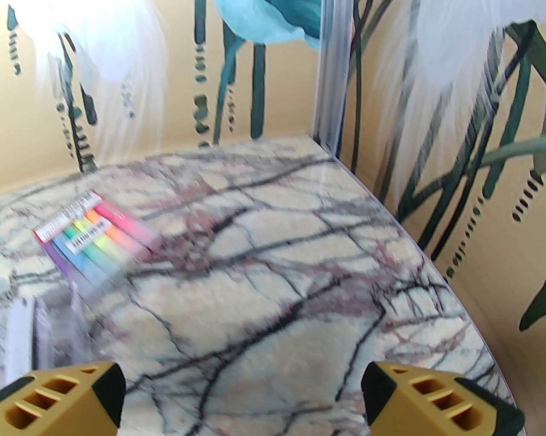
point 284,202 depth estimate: 311 mm
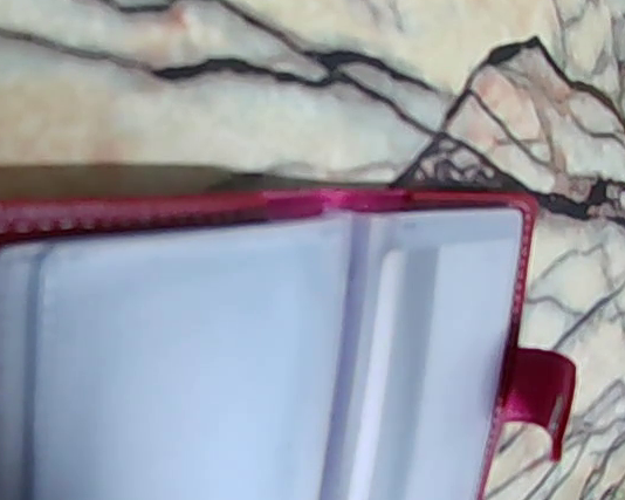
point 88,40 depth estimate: 95 mm
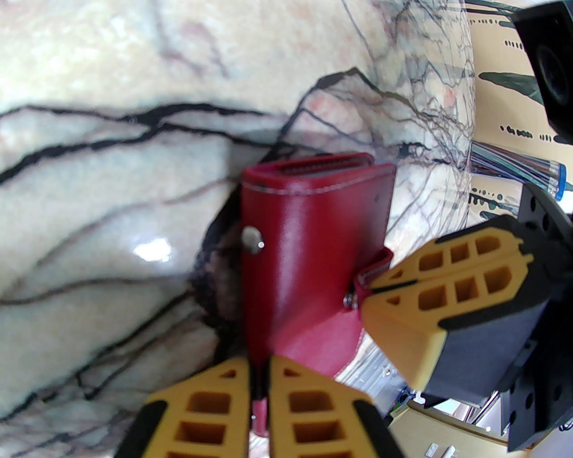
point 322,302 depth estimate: 95 mm
